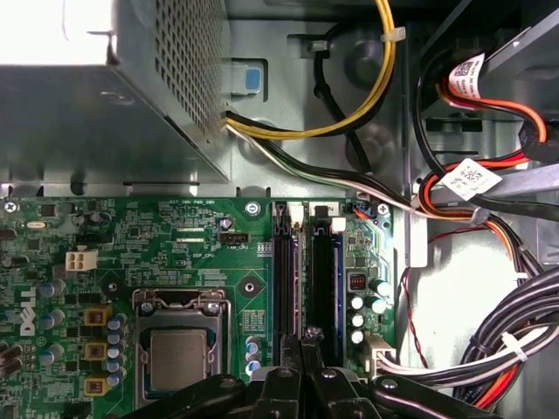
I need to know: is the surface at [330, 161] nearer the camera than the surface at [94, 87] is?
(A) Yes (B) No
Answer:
B
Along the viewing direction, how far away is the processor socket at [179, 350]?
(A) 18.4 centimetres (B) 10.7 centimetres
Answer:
A
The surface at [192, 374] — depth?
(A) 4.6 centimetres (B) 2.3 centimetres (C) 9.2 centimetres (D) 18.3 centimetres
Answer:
D
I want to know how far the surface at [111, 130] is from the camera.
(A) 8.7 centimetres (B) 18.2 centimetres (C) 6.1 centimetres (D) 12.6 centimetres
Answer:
A
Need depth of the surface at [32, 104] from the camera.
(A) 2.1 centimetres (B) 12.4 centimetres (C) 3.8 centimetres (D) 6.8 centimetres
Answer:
D
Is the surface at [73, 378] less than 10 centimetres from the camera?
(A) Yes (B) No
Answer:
B
